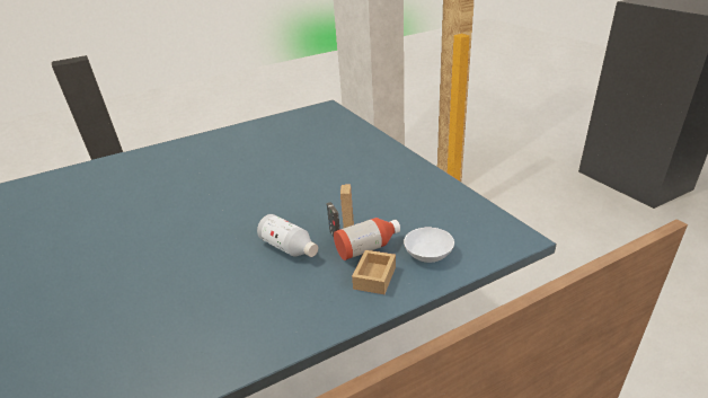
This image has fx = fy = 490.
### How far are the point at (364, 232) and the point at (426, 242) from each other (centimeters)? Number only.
15

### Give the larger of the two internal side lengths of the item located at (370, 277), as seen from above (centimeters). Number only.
7

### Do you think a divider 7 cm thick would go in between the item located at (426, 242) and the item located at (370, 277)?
no

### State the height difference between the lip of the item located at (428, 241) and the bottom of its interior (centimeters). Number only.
3

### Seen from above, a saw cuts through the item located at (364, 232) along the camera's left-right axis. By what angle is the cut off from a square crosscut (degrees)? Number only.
66

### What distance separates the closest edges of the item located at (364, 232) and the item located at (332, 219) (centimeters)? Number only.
2

